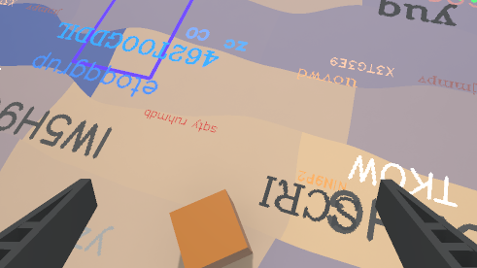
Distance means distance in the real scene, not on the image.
The Euclidean distance from point 60,30 to point 99,230 measures 0.167 meters.
The distance between the lens and point 99,230 is 0.180 meters.
From the lens, the block at 210,234 is about 0.143 meters away.
Point 60,30 lies at roughly 0.254 meters from the camera.
The z-distance from the camera to point 193,216 is 0.148 meters.
Point 56,48 lies at roughly 0.246 meters from the camera.
From where the picture was taken, point 36,89 is about 0.230 meters away.
